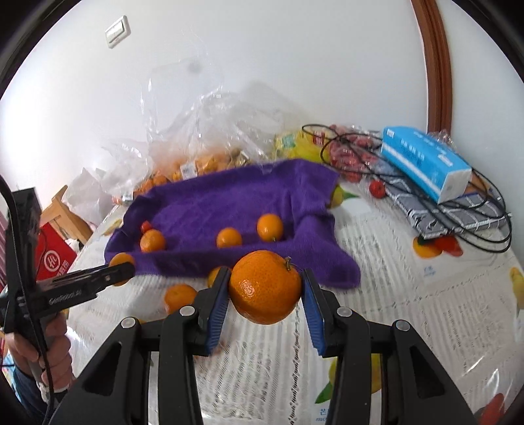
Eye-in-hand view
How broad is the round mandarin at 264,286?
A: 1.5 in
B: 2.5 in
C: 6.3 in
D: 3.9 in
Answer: A
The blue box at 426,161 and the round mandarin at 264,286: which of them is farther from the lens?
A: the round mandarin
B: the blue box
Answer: B
